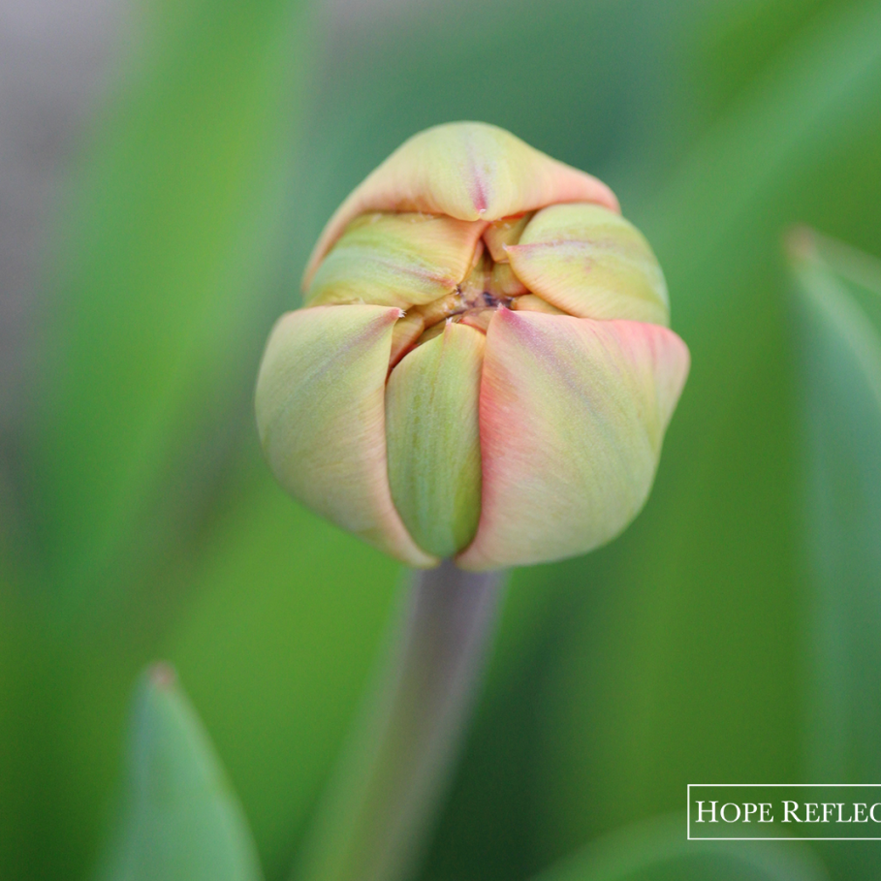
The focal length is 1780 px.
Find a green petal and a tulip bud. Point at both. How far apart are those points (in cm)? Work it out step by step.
Green petal: at (461, 182), depth ≈ 14.9 cm
Tulip bud: at (473, 357), depth ≈ 14.4 cm
Difference across the image ≈ 1.5 cm
Depth difference = 14.9 - 14.4 = 0.5 cm
Total distance = √(difference across the image² + depth difference²) = √(1.5² + 0.5²) = 1.6 cm
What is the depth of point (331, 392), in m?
0.144
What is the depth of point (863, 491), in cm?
17.8
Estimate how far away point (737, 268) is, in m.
0.222
